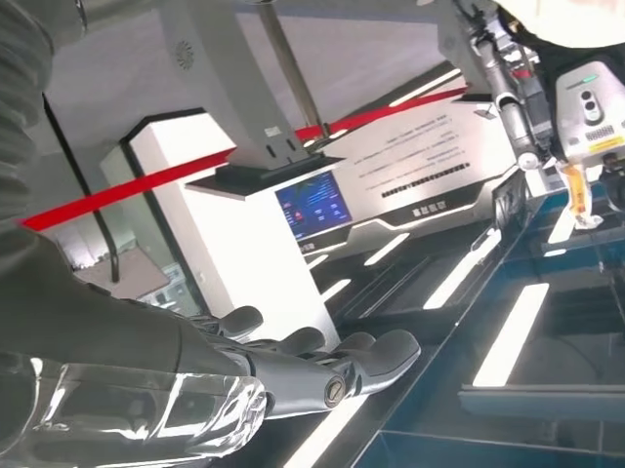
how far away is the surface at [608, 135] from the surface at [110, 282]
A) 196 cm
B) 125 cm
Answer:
A
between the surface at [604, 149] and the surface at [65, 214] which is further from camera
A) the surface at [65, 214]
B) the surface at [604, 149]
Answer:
B
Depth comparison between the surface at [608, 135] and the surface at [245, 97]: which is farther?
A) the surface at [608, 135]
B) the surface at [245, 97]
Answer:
A
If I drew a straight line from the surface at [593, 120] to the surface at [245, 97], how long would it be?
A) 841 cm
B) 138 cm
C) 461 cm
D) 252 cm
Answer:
B
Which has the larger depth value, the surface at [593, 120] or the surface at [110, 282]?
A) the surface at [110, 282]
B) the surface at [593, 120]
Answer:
B
